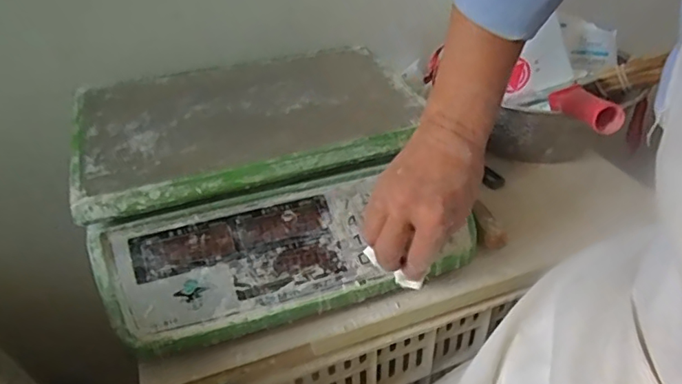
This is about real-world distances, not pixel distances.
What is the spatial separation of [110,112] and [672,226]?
19.25 inches

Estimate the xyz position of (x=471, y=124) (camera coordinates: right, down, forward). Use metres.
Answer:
(0.099, -0.050, 0.396)

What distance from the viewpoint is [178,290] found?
1.351 ft

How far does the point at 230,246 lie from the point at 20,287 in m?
0.492

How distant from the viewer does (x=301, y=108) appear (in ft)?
1.742

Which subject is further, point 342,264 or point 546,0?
point 342,264

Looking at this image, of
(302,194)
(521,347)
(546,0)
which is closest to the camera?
(546,0)

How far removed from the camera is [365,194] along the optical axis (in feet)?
1.543

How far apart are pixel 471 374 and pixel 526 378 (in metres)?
0.043

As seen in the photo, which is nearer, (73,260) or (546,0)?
(546,0)

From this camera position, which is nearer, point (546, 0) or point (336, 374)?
point (546, 0)

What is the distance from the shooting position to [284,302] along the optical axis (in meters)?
0.422

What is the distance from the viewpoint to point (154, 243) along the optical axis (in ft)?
1.385

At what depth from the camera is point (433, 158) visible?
15.61 inches

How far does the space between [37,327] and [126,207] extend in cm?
49.9

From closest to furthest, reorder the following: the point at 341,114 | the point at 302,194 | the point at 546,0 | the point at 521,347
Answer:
the point at 546,0
the point at 521,347
the point at 302,194
the point at 341,114

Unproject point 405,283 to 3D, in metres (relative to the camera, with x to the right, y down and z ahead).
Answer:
(0.055, 0.077, 0.441)

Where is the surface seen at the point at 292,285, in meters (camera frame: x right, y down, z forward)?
(-0.038, 0.075, 0.429)

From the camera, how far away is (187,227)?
0.432 meters

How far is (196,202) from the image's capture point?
1.422ft

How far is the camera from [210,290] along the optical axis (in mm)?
415

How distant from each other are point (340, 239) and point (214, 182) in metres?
0.112

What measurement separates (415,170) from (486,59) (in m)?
0.096
